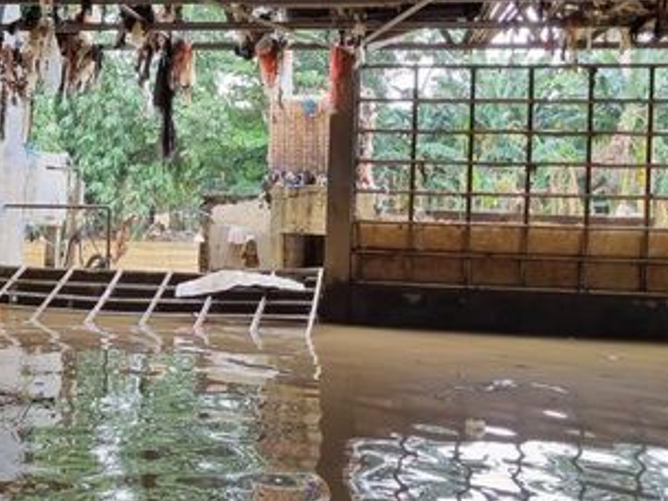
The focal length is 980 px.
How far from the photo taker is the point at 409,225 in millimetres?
13587

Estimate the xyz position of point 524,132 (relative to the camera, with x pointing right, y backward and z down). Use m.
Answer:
(2.46, -13.09, -1.54)

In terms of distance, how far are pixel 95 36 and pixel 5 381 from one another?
260 inches

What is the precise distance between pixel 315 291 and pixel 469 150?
279 cm

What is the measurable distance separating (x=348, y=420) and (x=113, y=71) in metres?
20.0

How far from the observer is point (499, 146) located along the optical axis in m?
21.9

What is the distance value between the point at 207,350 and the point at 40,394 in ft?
10.5

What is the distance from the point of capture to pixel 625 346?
40.7 feet

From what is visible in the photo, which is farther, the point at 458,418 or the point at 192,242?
the point at 192,242

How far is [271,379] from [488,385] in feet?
5.90

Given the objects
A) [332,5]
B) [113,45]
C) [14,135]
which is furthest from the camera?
[14,135]

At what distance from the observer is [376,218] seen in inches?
548

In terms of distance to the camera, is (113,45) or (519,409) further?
(113,45)

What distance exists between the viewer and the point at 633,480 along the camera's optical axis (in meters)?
5.13

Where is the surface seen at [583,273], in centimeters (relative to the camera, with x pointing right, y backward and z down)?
(327, -1342, 30)

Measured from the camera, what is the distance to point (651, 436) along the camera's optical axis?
640 cm

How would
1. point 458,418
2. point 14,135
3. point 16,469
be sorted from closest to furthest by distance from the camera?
1. point 16,469
2. point 458,418
3. point 14,135

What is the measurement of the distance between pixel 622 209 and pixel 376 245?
464cm

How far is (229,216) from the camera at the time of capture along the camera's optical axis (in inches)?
786

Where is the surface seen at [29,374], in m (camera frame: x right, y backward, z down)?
(-2.42, -7.68, 0.99)

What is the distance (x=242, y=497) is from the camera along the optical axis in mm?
4419

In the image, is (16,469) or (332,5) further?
(332,5)

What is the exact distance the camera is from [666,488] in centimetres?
498
